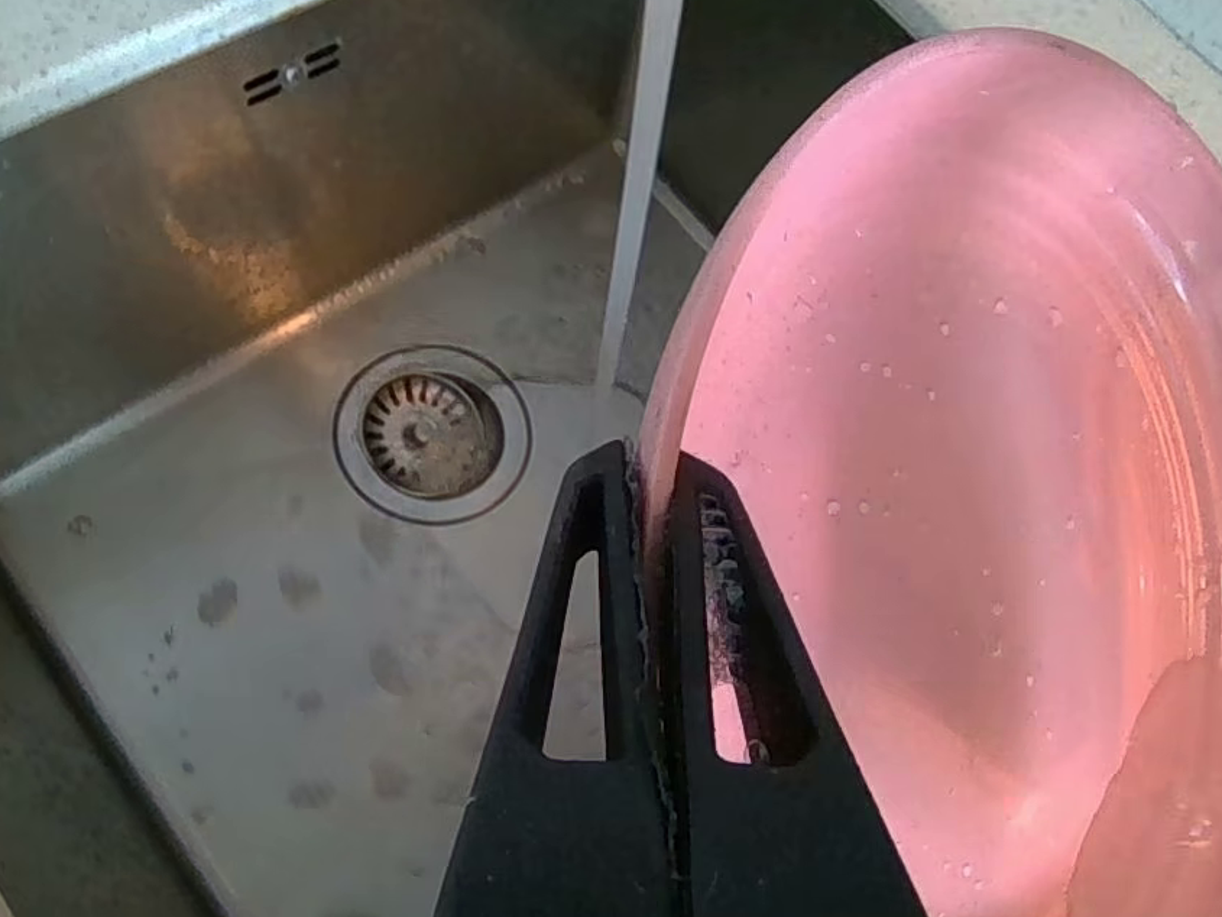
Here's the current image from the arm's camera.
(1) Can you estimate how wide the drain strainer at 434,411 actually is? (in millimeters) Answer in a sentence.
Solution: A gripper closing on the drain strainer at 434,411 needs an opening of about 116 millimetres.
